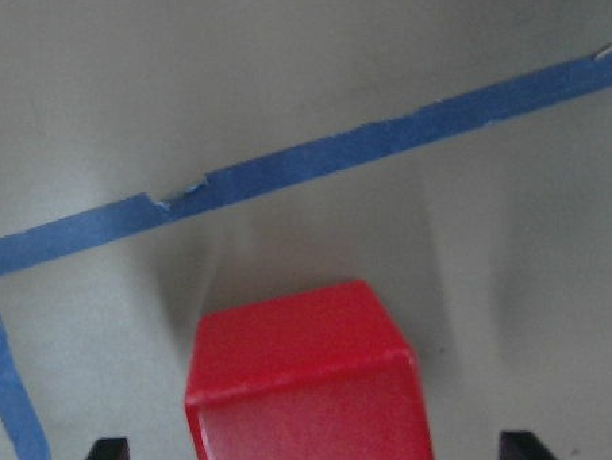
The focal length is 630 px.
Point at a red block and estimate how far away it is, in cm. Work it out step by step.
Position in the image: (307, 413)
Edges: (197, 449), (423, 408)
Span in the image = sqrt((423 - 197)**2 + (449 - 408)**2) = 230 px
Physical span ~ 4.7 cm
Distance from the camera = focal length * physical span / span in the image = 630 * 4.7 / 230 = 12.9 cm
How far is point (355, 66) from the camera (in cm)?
16.2
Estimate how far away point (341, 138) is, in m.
0.165
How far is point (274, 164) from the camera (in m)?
0.166
